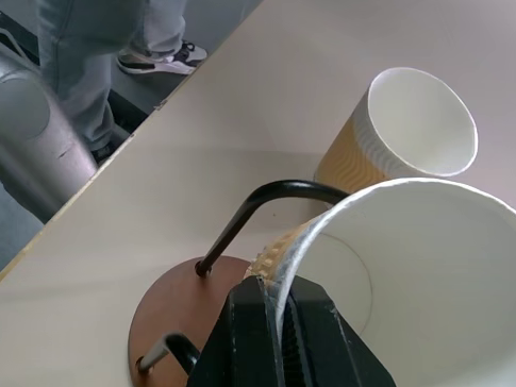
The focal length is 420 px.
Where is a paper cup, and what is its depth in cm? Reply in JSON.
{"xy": [411, 129], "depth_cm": 26.8}
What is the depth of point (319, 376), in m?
0.06
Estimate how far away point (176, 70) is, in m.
1.26
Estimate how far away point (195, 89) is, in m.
0.30
